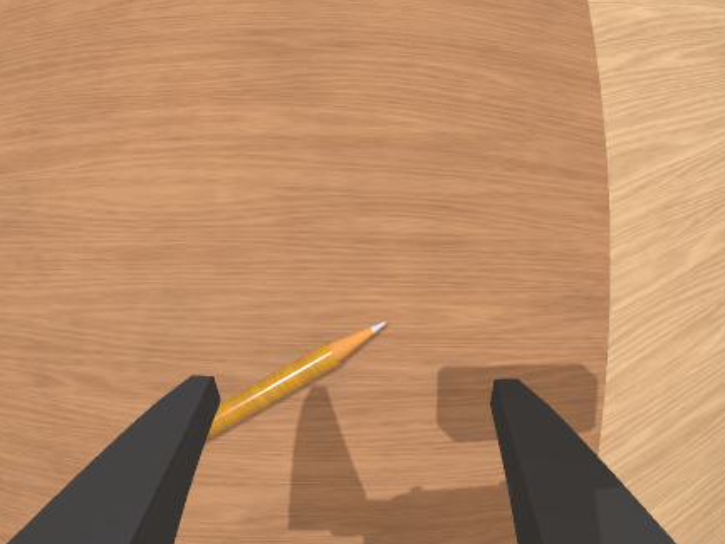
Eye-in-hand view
TCP to the pen along tool axis: 5cm
fingertip distance (the surface at 336,481): 10cm
distance, fingertips to the surface at 467,175: 12cm
